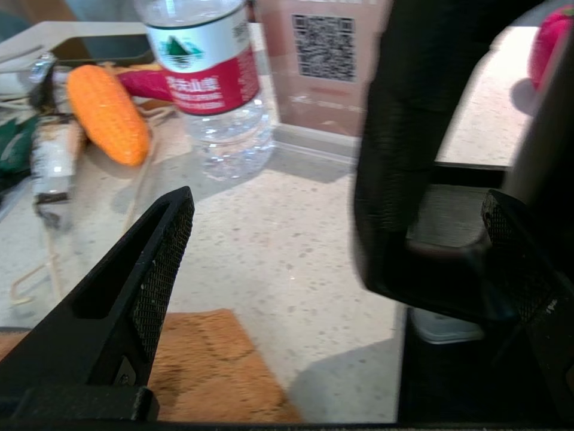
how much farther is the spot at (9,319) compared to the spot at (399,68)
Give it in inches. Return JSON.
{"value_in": 5.4}
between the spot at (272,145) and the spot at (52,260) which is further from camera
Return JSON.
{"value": "spot at (272,145)"}
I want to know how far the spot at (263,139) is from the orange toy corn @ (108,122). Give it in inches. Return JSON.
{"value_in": 5.3}
